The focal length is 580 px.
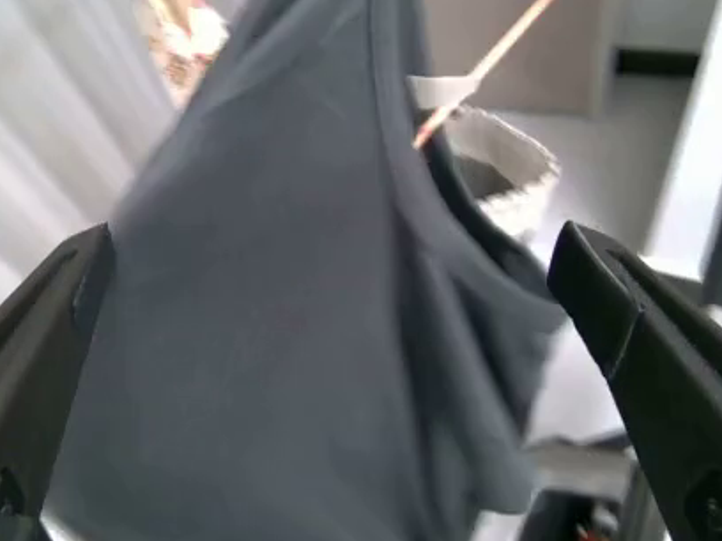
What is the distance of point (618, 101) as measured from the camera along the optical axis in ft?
5.781

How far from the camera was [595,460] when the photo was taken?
962 millimetres

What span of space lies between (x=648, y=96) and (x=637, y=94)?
2.8 cm

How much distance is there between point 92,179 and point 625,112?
4.853 feet

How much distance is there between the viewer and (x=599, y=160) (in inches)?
64.54

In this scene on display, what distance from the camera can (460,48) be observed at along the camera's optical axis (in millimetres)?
1754

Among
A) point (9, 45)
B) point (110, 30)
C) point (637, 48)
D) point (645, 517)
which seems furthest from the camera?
point (637, 48)

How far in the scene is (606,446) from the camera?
0.986 metres

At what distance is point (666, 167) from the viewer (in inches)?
62.67

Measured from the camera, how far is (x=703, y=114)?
1074mm

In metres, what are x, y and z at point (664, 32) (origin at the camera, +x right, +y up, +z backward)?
(0.814, 0.646, -1.645)

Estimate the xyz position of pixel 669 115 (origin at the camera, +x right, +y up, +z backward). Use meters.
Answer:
(0.851, 0.433, -1.701)

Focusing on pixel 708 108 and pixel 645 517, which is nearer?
pixel 645 517

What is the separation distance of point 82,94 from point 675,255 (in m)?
1.341

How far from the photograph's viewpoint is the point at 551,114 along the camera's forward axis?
179.4 cm

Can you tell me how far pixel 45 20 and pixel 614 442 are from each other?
4.349 feet

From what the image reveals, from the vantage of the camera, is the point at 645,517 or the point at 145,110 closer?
the point at 645,517

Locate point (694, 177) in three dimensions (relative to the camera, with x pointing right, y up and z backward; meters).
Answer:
(0.622, 0.176, -1.160)

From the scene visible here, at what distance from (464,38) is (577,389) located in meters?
1.048

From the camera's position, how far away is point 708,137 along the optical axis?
1091 millimetres

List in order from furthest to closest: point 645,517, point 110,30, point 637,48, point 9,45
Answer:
point 637,48 → point 110,30 → point 9,45 → point 645,517

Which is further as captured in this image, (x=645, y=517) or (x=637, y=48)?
(x=637, y=48)

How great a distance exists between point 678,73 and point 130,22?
151.7 centimetres
